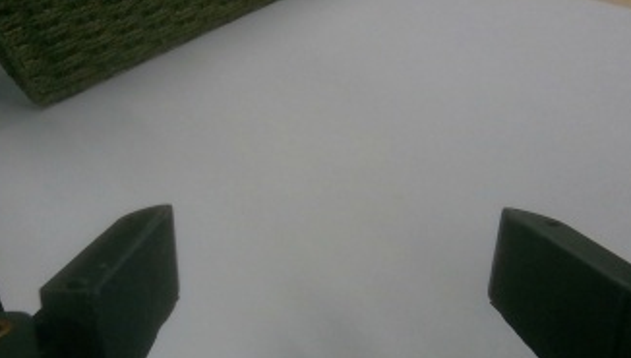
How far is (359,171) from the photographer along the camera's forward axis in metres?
0.256

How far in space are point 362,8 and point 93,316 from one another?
40.5 centimetres

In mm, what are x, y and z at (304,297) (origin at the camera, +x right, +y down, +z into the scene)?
(-5, 56, 198)

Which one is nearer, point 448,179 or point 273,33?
point 448,179

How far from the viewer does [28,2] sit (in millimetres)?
287

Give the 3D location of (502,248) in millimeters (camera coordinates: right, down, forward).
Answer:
(42, 16, 96)

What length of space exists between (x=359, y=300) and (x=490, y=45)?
25.8 centimetres

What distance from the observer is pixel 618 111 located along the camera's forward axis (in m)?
0.283

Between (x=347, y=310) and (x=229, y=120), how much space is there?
0.547 ft

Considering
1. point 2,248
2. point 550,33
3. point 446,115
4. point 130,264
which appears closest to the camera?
point 130,264

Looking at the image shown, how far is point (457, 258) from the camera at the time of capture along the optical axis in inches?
8.21

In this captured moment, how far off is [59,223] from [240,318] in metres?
0.131

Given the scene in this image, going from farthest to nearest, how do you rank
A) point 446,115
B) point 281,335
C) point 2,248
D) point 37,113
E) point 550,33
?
point 550,33 > point 37,113 > point 446,115 > point 2,248 > point 281,335

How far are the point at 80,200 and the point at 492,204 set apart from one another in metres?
0.241

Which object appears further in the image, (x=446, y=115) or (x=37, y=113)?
(x=37, y=113)

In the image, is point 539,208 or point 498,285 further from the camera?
point 539,208

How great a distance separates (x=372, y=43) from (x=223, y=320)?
266 millimetres

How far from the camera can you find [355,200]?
240 millimetres

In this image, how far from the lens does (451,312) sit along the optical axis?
0.619 ft

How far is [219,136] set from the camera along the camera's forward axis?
288 millimetres

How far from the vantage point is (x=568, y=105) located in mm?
290

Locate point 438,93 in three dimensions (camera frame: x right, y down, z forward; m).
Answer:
(0.087, -0.060, 0.308)

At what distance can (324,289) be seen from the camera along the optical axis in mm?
200
